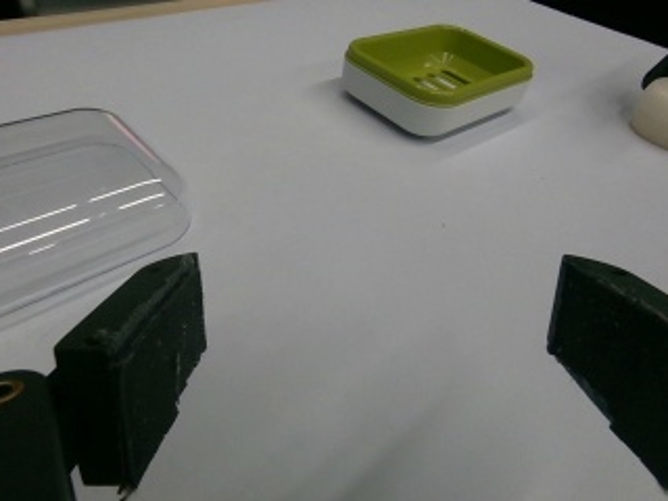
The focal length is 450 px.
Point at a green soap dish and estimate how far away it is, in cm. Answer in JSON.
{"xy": [428, 65], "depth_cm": 37.5}
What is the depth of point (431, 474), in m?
0.157
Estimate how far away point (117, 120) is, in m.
0.271
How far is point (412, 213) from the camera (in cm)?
25.4
